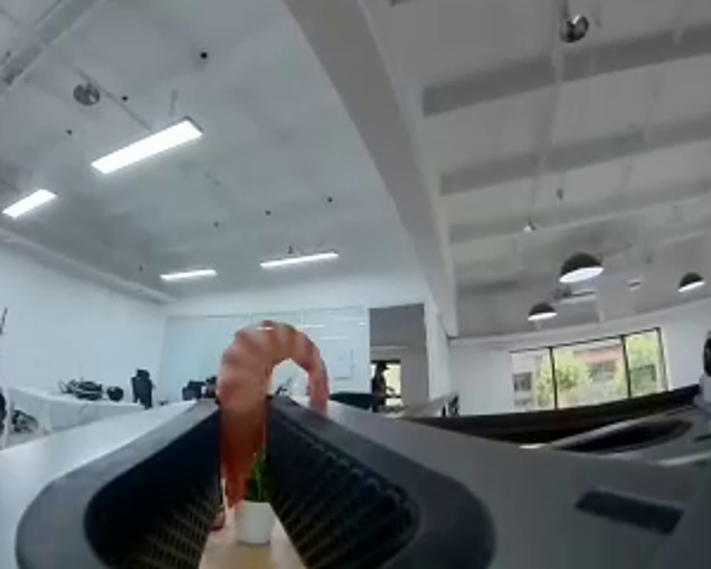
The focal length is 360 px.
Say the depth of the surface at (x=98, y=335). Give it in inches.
roughly 202.4 inches

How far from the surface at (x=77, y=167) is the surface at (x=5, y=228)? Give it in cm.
roughly 153.9 centimetres

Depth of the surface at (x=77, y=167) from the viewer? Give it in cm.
roughly 360.2 centimetres

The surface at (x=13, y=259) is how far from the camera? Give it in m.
roughly 3.748 metres

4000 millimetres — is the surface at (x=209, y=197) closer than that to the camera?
nope

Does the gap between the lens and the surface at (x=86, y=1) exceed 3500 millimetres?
nope

